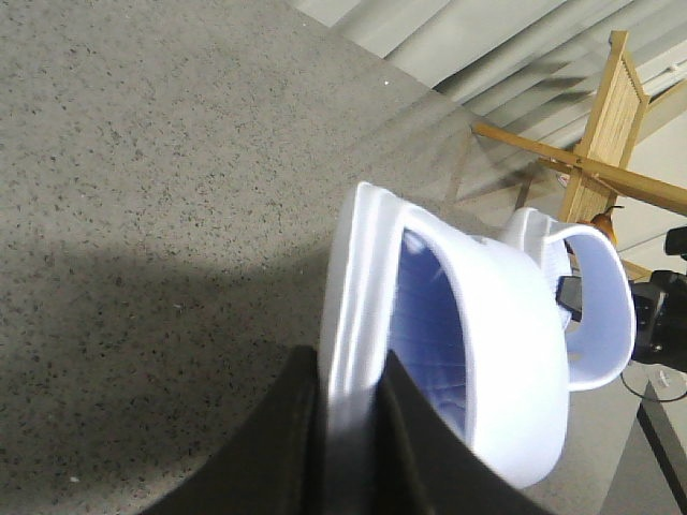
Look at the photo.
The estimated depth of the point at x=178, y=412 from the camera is 26 cm.
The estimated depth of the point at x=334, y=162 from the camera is 49 cm.
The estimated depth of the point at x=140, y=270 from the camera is 27 cm.
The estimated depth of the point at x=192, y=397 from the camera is 27 cm.
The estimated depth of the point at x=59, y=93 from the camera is 28 cm.
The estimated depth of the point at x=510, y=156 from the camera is 113 cm.
